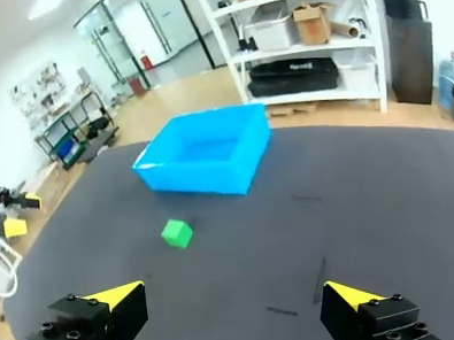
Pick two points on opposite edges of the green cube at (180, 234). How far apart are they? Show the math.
True size ≈ 4.2 cm
Edge pixels: (165, 227), (190, 240)
Apparent size = sqrt((190 - 165)^2 + (240 - 227)^2) = 28 px
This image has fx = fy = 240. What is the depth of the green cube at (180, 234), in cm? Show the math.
Distance = focal length * true size / apparent size = 240 * 4.2 / 28 = 36.0 cm
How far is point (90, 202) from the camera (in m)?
0.561
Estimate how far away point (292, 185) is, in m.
0.365
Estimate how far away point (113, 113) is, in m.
3.844
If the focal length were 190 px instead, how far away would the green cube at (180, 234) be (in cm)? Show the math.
Distance = focal length * true size / apparent size = 190 * 4.2 / 28 = 28.5 cm
